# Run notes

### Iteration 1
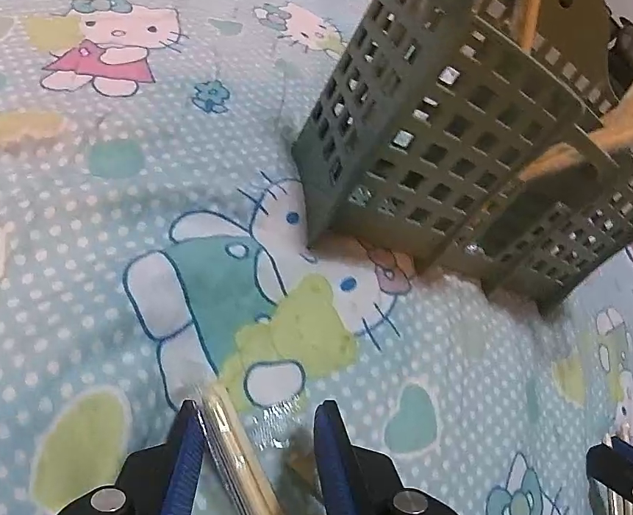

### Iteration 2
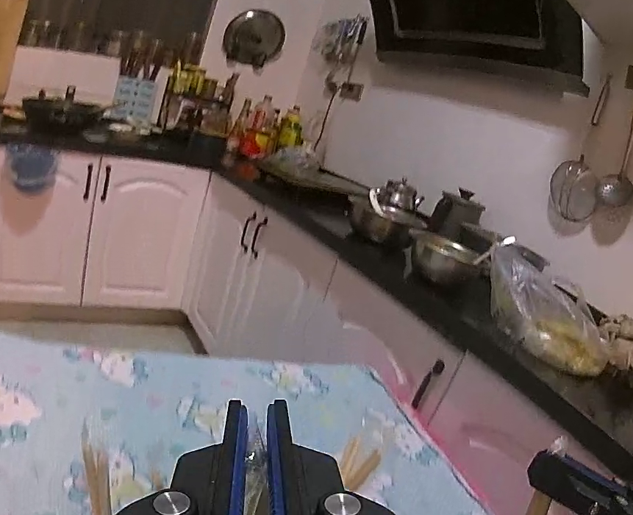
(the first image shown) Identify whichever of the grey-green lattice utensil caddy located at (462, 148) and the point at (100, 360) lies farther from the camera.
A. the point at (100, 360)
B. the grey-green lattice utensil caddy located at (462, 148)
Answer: B

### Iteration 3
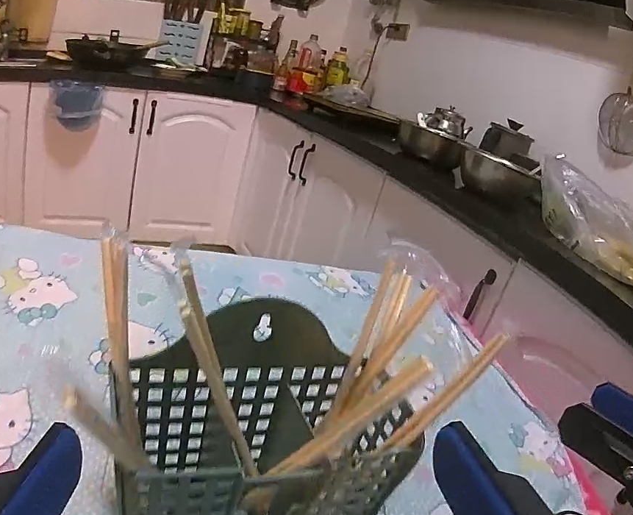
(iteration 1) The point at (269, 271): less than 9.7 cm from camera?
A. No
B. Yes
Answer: A
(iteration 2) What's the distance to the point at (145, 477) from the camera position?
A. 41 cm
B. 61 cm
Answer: A
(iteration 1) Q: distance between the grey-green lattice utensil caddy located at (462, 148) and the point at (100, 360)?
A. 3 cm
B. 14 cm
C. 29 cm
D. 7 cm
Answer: B
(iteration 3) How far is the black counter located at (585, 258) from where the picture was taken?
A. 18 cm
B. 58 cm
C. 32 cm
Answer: B
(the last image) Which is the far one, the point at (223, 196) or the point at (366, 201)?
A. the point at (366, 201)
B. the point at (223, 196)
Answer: B
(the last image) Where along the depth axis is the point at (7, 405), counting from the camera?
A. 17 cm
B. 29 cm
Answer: B
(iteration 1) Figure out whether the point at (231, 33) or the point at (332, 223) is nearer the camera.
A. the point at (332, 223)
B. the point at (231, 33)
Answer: A
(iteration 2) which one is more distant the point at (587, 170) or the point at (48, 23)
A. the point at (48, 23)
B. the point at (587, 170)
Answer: A
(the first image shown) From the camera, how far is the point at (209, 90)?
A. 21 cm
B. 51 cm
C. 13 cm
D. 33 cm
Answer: A
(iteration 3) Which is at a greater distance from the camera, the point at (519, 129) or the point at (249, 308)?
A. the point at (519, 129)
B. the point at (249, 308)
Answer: A
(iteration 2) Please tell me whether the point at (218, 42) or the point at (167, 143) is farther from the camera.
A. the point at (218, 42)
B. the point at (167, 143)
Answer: A
